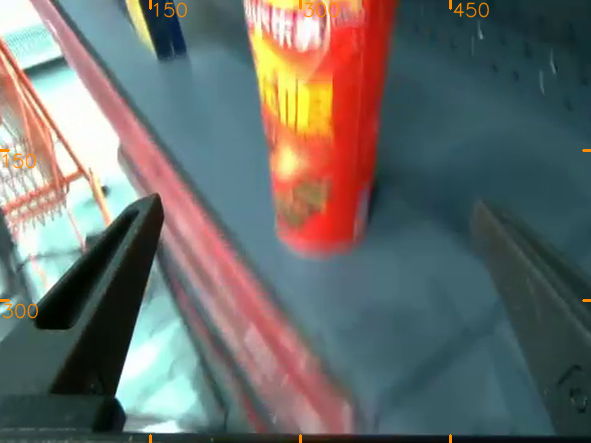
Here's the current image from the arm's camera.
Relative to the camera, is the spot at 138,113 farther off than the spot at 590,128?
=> Yes
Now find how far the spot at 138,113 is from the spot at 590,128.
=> Approximately 402 millimetres
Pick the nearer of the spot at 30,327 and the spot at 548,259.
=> The spot at 30,327
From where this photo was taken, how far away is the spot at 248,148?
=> Approximately 356 millimetres
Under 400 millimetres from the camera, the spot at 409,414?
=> Yes
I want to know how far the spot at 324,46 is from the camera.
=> Approximately 160 millimetres
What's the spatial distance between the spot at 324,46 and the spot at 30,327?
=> Approximately 139 millimetres
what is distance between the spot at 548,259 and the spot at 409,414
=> Approximately 156 millimetres
